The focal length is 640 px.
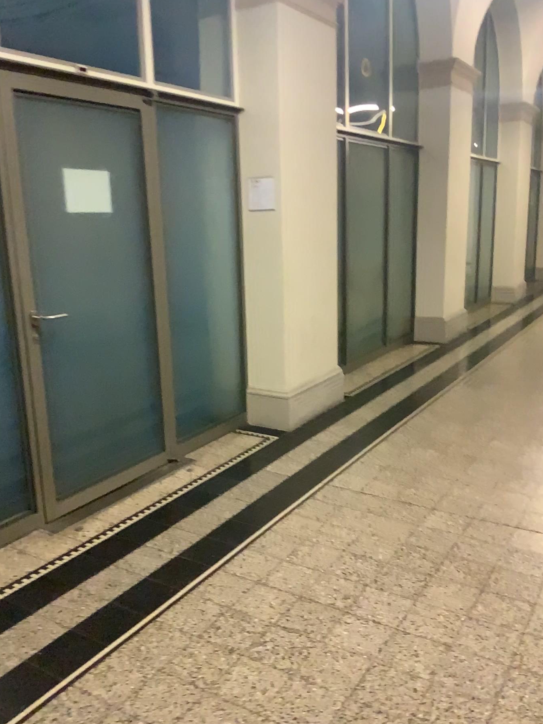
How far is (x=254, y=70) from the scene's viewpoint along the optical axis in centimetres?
409

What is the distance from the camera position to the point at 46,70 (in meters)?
2.95

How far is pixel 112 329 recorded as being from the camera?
355 centimetres

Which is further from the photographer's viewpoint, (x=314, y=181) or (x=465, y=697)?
(x=314, y=181)

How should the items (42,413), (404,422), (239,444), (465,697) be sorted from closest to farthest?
(465,697) < (42,413) < (239,444) < (404,422)

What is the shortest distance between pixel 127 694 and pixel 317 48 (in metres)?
4.12

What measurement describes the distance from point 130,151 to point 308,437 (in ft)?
7.01

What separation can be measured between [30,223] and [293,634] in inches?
84.4

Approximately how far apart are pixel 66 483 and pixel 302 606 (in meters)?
1.53

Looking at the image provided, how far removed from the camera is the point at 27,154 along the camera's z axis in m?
2.97

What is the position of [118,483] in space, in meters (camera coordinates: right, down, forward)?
(-0.87, 0.69, 3.67)

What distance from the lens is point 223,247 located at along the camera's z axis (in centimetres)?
451

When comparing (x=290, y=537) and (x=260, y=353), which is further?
(x=260, y=353)

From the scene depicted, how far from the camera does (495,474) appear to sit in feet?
12.0

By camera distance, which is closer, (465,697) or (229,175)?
(465,697)

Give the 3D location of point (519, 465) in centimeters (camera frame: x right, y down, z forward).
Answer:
(145, 60, 378)

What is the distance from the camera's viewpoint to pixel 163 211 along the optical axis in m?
3.69

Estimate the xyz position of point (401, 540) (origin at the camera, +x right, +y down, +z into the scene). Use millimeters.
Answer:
(598, 820, 2970)

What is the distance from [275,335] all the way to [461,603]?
2.41 metres

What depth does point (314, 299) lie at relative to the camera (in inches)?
189

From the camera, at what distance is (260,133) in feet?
13.7

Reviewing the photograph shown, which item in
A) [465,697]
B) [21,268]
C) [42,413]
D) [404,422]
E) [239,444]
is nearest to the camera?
[465,697]

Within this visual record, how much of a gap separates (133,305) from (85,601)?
66.6 inches
